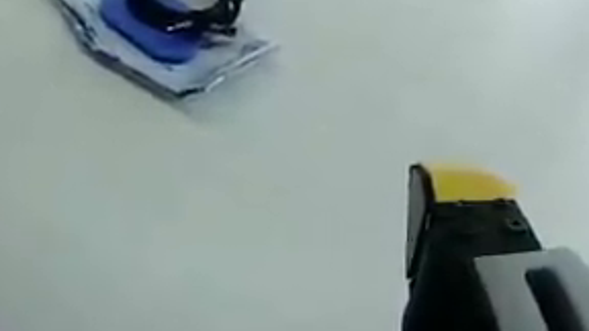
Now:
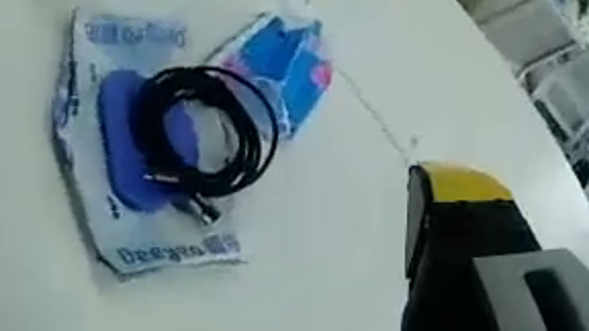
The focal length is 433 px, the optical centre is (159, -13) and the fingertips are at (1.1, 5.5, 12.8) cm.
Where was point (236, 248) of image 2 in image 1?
[264, 44]
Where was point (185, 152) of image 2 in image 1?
[182, 9]
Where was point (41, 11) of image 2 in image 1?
out of view
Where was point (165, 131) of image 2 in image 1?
[162, 5]
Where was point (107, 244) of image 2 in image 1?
[176, 85]
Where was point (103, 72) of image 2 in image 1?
[95, 3]
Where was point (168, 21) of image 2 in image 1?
out of view
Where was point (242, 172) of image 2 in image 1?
[230, 1]
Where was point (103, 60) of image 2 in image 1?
out of view
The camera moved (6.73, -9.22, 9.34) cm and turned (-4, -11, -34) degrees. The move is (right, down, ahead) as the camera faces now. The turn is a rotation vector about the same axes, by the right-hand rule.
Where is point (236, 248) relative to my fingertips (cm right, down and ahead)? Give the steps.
Match in image 1: (264, 44)
Lens distortion: too large to triangulate
Depth by eye: about 25.4 cm
Right of the camera: about 5.3 cm
Down from the camera: about 17.9 cm
Offset = (right, down, depth) - fingertips = (5.3, 17.9, 25.4) - (1.1, 5.5, 12.8) = (4.2, 12.4, 12.6) cm
Between the fingers? no
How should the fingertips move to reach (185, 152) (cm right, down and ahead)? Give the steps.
Match in image 1: (182, 9)
Lens distortion: small
Without the rotation = (182, 9) rotated by (4, 11, 34) degrees = (254, 14)
Parallax in y = 14 - 152 = -138 px
Pixels from centre = 14 - (-13) = 27 px
Depth = (focal length * move down - pixels from centre * move ahead) / parallax = (433 * (-9.22) - 27 * 9.34) / (-138) = (-3992.26 - 252.18) / (-138) = -4244.44 / (-138) = 30.8 cm
Right of the camera: about 1.9 cm
Down from the camera: about 12.4 cm
Offset = (right, down, depth) - fingertips = (1.9, 12.4, 30.8) - (1.1, 5.5, 12.8) = (0.8, 6.9, 18.0) cm
Between the fingers? no
